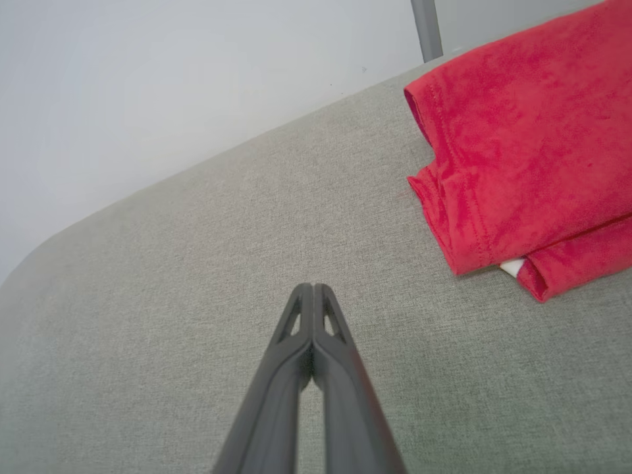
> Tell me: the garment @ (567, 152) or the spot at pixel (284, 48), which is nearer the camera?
The closer one is the garment @ (567, 152).
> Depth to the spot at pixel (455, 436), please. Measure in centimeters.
Somewhere near 15 cm.
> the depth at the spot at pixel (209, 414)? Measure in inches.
Somewhere near 8 in.
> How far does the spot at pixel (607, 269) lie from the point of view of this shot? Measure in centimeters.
It's 15 cm away.
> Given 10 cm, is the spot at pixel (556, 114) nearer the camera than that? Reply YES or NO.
NO
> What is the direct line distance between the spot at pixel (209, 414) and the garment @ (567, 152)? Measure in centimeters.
I'd say 26 cm.
